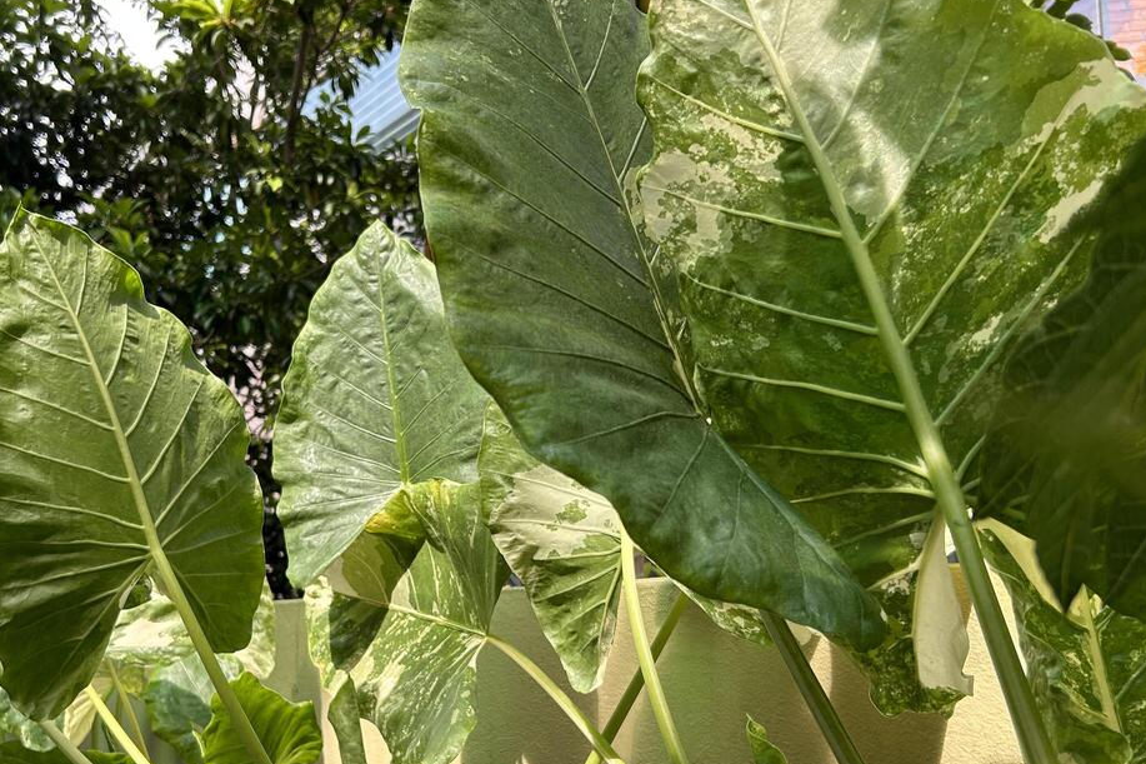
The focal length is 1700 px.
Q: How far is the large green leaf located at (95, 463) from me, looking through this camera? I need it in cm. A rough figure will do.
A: 170
